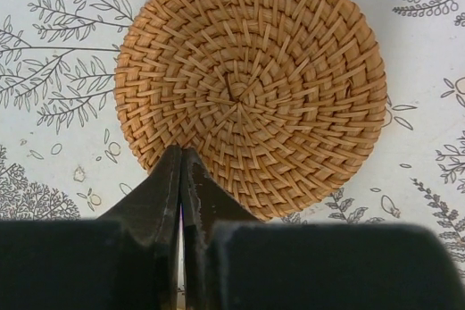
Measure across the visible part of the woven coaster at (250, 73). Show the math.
Physical span: about 9.8 cm
Edges: (131, 26), (379, 135)
Span in pixels = sqrt((379 - 131)^2 + (135 - 26)^2) = 271 px
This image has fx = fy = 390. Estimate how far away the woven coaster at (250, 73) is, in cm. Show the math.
Distance = focal length * physical span / span in pixels = 390 * 9.8 / 271 = 14.1 cm
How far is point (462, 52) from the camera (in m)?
0.121
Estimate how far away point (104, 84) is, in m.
0.163
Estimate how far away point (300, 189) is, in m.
0.142
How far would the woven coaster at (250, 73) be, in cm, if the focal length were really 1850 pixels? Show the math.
Distance = focal length * physical span / span in pixels = 1850 * 9.8 / 271 = 66.9 cm
